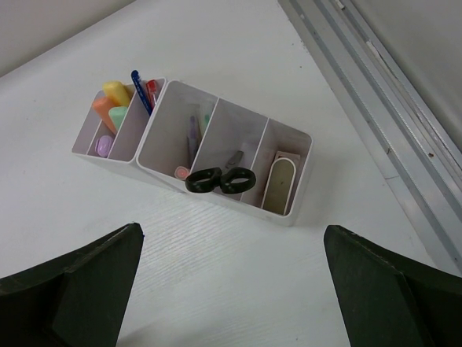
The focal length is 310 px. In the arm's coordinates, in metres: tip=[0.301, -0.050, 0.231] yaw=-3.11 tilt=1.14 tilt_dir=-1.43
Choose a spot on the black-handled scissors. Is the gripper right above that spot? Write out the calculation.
Black-handled scissors: pixel (201, 181)
Spot straight below the gripper: (280, 257)
Offset right in the picture ≈ -0.061 m
Offset up in the picture ≈ 0.065 m
Picture right, in the arm's axes = (cos(yaw), sin(yaw)) = (cos(-3.11), sin(-3.11)) = (-1.000, -0.032)
Picture up, in the arm's axes = (-sin(yaw), cos(yaw)) = (0.032, -1.000)
Move = offset right × picture right + offset up × picture up = -0.061 × (-1.000, -0.032) + 0.065 × (0.032, -1.000) = (0.063, -0.063) m
Target = tip + move = (0.301, -0.050) + (0.063, -0.063) = (0.364, -0.113) m
Distance to move = √(0.063² + (-0.063)²) = 0.089 m
Lined up (within 0.02 m)? 0.089 ≥ 0.02, so no
